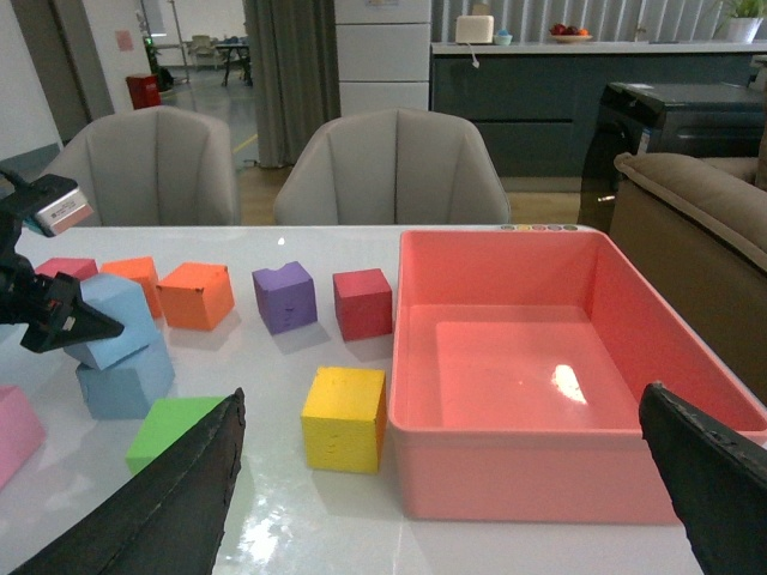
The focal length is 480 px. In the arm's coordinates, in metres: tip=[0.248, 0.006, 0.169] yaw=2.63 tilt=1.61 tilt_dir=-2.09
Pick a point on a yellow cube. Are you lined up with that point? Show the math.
Yellow cube: pixel (345, 418)
Where the gripper would land if lowered straight down: below the image
Gap right in the image ≈ -0.042 m
Gap up in the image ≈ 0.204 m
Image right, in the arm's axes = (cos(yaw), sin(yaw)) = (cos(2.63), sin(2.63)) = (-0.872, 0.490)
Image up, in the arm's axes = (-sin(yaw), cos(yaw)) = (-0.490, -0.872)
Move = gap right × image right + gap up × image up = -0.042 × (-0.872, 0.490) + 0.204 × (-0.490, -0.872) = (-0.063, -0.198) m
Goal = tip + move = (0.248, 0.006) + (-0.063, -0.198) = (0.185, -0.192) m
Length of the move = √((-0.063)² + (-0.198)²) = 0.208 m
Lined up (within 0.02 m)? 0.208 ≥ 0.02, so no
